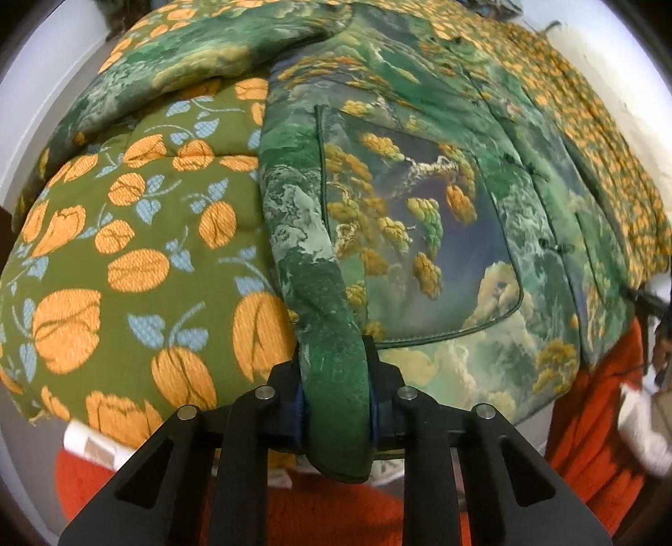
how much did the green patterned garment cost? can't tell, the photo doesn't show its price.
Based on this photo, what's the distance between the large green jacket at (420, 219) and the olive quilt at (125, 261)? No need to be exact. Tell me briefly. Around 17 cm, point to point.
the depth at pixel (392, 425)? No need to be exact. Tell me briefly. 7 cm, roughly.
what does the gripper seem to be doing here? handling a garment's sleeve
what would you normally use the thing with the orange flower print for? it looks like bedding, so it'd be for covering a bed or keeping warm.
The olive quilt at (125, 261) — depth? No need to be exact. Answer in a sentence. Its depth is about 11 cm.
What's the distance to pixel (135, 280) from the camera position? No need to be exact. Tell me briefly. Looks like 11 cm.
